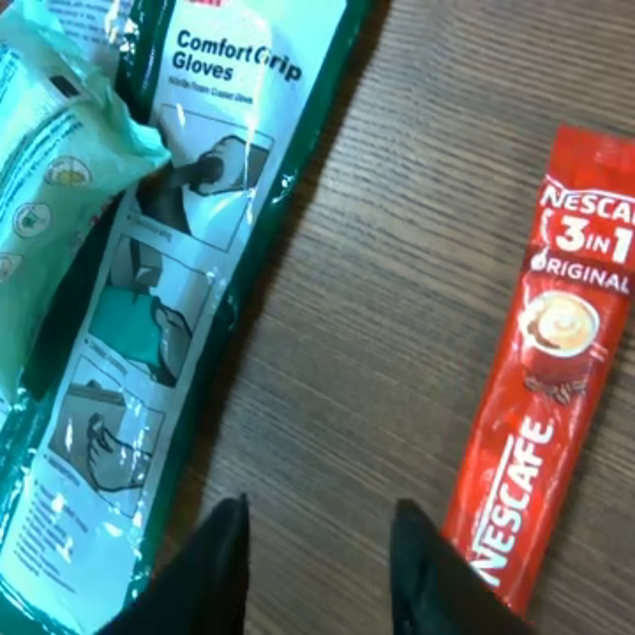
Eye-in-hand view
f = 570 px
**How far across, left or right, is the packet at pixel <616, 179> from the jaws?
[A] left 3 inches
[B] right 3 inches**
[B]

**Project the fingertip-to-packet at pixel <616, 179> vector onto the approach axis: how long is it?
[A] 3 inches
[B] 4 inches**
[A]

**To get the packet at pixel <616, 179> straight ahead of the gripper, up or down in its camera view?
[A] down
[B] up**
[B]

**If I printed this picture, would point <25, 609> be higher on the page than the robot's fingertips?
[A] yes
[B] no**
[B]

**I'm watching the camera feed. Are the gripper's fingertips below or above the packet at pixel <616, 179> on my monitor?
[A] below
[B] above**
[A]

